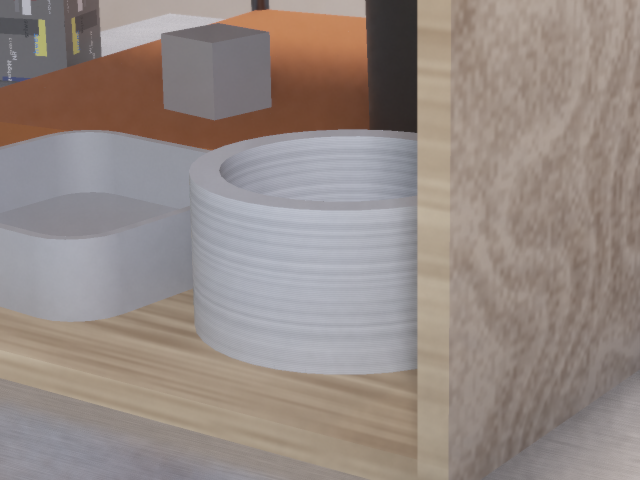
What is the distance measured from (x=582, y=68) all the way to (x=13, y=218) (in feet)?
0.843

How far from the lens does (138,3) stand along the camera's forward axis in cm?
445.4

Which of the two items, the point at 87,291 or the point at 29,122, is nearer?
the point at 87,291

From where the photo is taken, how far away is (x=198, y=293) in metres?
0.541

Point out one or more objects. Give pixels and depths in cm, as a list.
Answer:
- tray (91, 202): 67.7 cm

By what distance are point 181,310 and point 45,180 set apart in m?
0.133

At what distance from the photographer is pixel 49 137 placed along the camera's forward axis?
0.677 m

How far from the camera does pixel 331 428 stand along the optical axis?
477 mm

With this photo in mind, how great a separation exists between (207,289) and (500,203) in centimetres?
11.4

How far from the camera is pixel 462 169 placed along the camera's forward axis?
1.425 feet

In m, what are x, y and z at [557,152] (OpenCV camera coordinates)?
(0.061, -0.023, 0.473)

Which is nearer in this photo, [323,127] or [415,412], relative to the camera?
[415,412]

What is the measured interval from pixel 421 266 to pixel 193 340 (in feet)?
0.397

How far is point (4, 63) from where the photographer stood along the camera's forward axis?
3.081 feet

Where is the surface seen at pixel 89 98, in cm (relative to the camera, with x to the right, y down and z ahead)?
(-10.6, -6.5, 83.9)

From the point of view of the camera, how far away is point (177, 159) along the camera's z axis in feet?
2.170

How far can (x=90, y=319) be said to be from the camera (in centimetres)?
56.0

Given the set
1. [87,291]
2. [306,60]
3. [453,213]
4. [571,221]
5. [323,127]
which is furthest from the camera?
[306,60]
